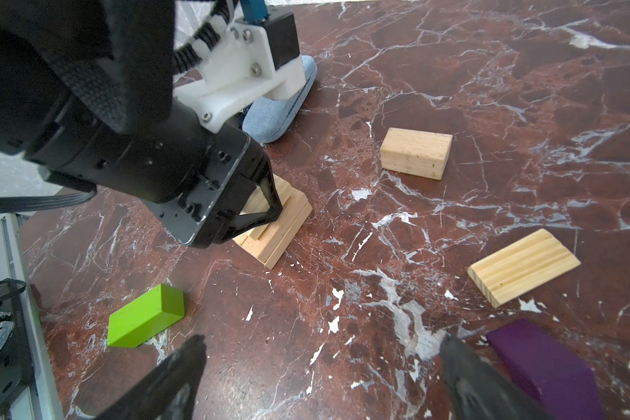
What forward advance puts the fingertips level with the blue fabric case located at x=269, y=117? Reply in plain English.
27.0 cm from the fingertips.
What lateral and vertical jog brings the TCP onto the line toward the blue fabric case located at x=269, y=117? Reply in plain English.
6.3 cm to the left and 5.1 cm up to line up with the blue fabric case located at x=269, y=117.
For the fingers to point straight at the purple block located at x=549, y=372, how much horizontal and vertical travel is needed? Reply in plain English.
It needs 12.8 cm to the right and 4.5 cm down.
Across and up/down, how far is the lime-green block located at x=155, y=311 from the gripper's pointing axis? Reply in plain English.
Aligning the claw with the lime-green block located at x=155, y=311 in gripper coordinates takes 15.4 cm to the left and 9.3 cm down.
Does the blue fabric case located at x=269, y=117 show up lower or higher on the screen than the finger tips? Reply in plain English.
In the image, the blue fabric case located at x=269, y=117 appears higher than the finger tips.
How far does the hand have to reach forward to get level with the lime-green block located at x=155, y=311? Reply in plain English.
Looks like 10.1 cm.
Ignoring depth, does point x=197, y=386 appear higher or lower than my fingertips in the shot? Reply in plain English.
Point x=197, y=386 is lower in the shot.
